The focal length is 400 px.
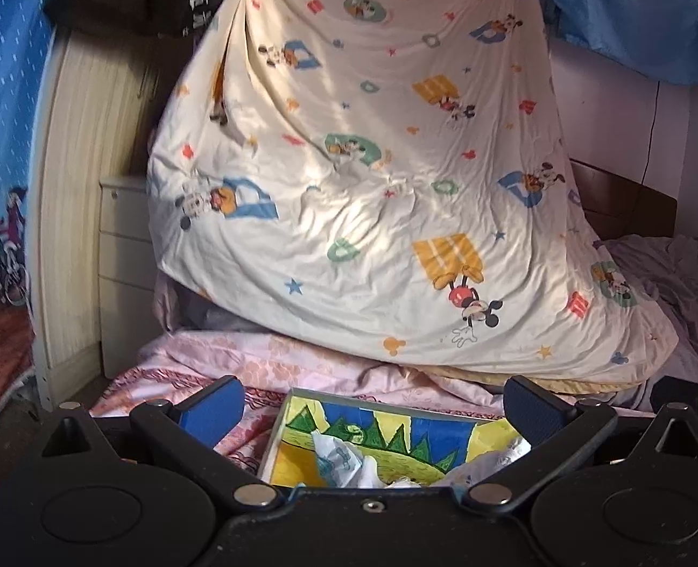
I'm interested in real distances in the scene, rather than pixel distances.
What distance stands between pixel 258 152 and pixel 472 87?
2.012 feet

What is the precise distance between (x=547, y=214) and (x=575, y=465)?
0.794 m

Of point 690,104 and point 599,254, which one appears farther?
point 690,104

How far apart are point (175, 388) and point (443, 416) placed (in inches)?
15.45

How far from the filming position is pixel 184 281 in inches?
25.01

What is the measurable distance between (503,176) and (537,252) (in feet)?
0.719

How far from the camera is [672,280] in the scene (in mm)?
856

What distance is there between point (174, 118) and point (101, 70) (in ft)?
1.338

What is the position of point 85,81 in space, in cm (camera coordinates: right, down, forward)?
(-68.5, -51.2, 77.3)

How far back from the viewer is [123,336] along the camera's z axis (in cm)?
108.0

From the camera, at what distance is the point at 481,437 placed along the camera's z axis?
21.62 inches

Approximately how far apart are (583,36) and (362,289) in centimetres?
127.3

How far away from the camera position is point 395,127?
36.29 inches

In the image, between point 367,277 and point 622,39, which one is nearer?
point 367,277

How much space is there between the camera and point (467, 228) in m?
0.701

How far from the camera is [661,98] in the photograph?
1.158m

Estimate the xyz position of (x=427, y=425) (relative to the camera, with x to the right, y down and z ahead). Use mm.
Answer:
(112, 207, 556)

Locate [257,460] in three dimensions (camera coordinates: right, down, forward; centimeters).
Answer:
(-10.9, 20.6, 43.3)

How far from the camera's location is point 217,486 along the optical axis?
0.062 meters

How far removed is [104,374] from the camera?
113.8 cm

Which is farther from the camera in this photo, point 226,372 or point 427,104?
point 427,104

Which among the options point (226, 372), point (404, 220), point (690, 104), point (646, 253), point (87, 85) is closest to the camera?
point (226, 372)

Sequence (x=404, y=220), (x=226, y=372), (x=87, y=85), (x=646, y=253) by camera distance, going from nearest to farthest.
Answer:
(x=226, y=372) → (x=404, y=220) → (x=87, y=85) → (x=646, y=253)
